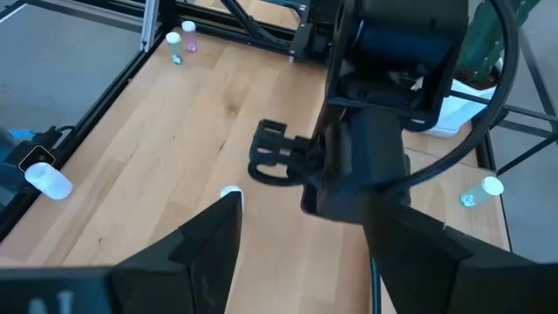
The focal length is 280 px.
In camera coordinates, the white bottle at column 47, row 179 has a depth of 39.6 centimeters.
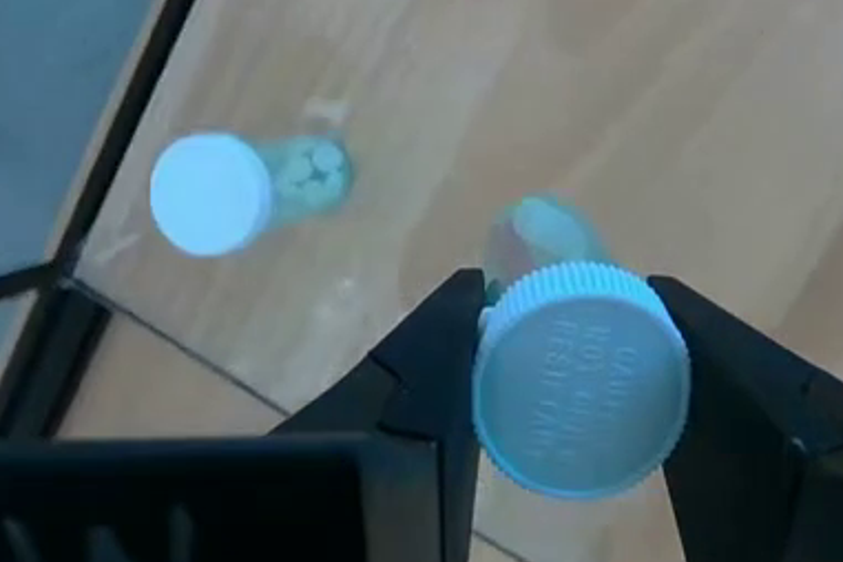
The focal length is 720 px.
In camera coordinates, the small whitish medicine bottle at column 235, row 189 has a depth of 15.3 centimeters.
